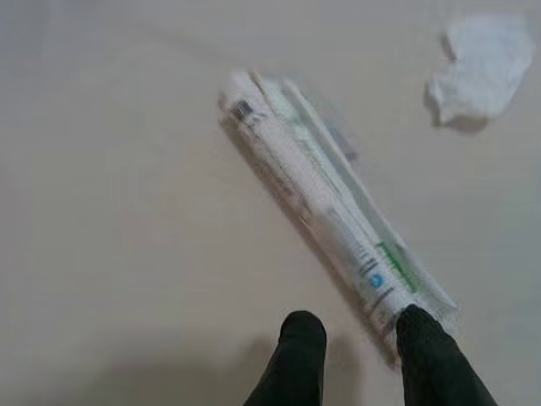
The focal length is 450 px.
For the small crumpled white tissue, the width is 3.3cm.
The estimated distance from the small crumpled white tissue to the long white wrapper is 10.2cm.
Between the long white wrapper and the small crumpled white tissue, the lens is nearest to the long white wrapper.
